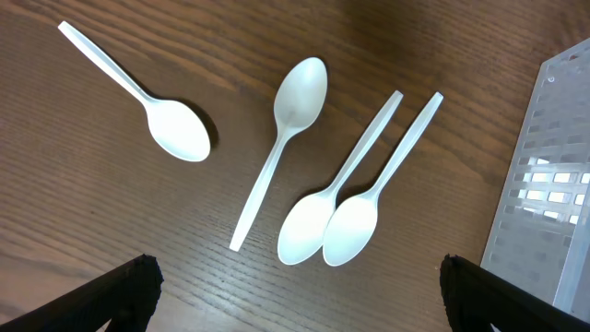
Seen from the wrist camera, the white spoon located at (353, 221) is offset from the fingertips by 1.8 in right.
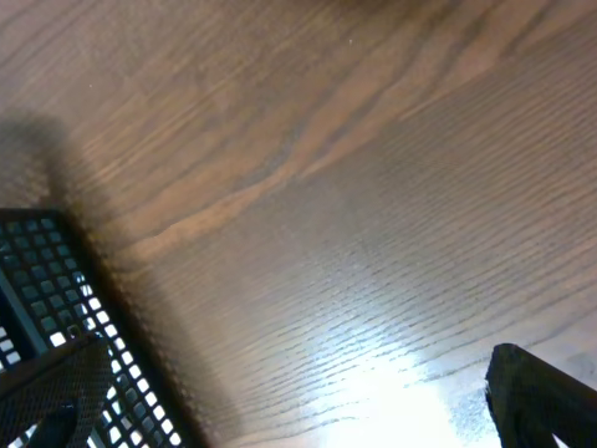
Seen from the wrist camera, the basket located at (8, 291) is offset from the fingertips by 7.1 in left.
